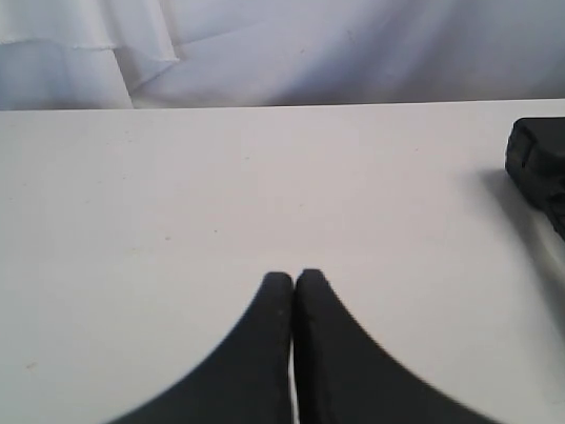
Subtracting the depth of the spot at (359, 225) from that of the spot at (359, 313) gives -8.6 cm.
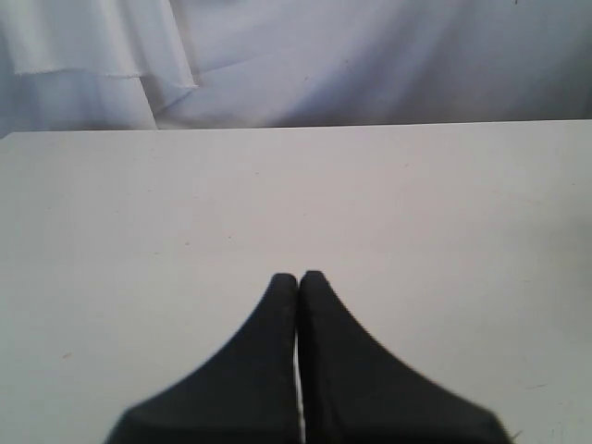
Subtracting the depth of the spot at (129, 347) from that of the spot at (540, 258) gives 5.8 cm.
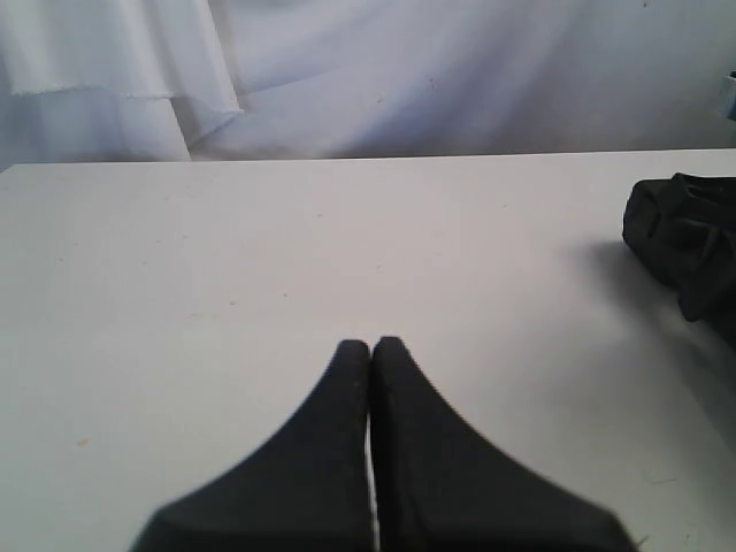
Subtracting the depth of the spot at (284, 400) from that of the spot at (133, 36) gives 36.8 cm.
